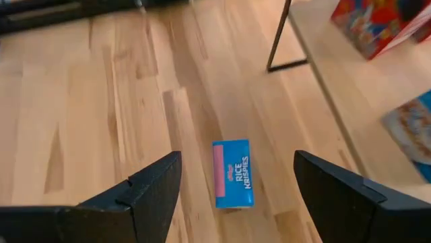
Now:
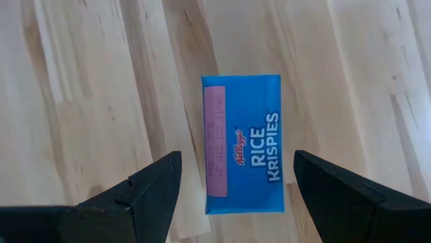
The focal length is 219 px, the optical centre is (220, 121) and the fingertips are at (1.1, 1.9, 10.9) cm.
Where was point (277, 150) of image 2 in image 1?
[248, 173]
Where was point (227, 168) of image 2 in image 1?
[224, 182]
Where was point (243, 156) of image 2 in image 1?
[232, 176]
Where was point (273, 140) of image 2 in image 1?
[245, 169]
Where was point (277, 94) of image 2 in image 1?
[247, 148]
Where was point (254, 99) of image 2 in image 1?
[236, 150]
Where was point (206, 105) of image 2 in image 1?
[214, 154]
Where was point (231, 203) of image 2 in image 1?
[227, 200]
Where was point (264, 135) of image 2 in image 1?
[241, 166]
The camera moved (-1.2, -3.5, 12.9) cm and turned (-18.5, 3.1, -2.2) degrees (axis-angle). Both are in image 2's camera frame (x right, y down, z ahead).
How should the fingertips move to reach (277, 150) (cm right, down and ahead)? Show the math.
Same point in image 1: (248, 173)
Lens distortion: small
With the camera's turn undone = (248, 173) rotated by (18.5, -3.1, 2.2) degrees = (235, 102)
Disparity in y = 102 - 150 = -48 px
Pixels from centre = 102 - 121 = -19 px
Depth = (focal length * move down - pixels from centre * move ahead) / disparity = (219 * (-3.5) - (-19) * 12.9) / (-48) = (-766.5 - (-245.1)) / (-48) = -521.4 / (-48) = 10.9 cm
Right of the camera = (x - centre x) * depth / focal length = (277 - 220) * 10.9 / 219 = 2.8 cm
Down from the camera = (y - centre y) * depth / focal length = (150 - 121) * 10.9 / 219 = 1.4 cm
Offset = (right, down, depth) - fingertips = (2.8, 1.4, 10.9) - (1.1, 1.9, 10.9) = (1.7, -0.5, 0.0) cm
Between the fingers? yes
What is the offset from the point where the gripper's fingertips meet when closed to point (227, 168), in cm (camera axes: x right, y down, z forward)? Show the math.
Same point in image 1: (224, 182)
Lens distortion: small
With the camera's turn undone = (224, 182) rotated by (18.5, -3.1, 2.2) degrees = (211, 110)
Disparity in y = 110 - 168 = -58 px
Pixels from centre = 110 - 121 = -11 px
Depth = (focal length * move down - pixels from centre * move ahead) / disparity = (219 * (-3.5) - (-11) * 12.9) / (-58) = (-766.5 - (-141.9)) / (-58) = -624.6 / (-58) = 10.8 cm
Right of the camera = (x - centre x) * depth / focal length = (227 - 220) * 10.8 / 219 = 0.3 cm
Down from the camera = (y - centre y) * depth / focal length = (168 - 121) * 10.8 / 219 = 2.3 cm
Offset = (right, down, depth) - fingertips = (0.3, 2.3, 10.8) - (1.1, 1.9, 10.9) = (-0.8, 0.4, -0.1) cm
Between the fingers? yes
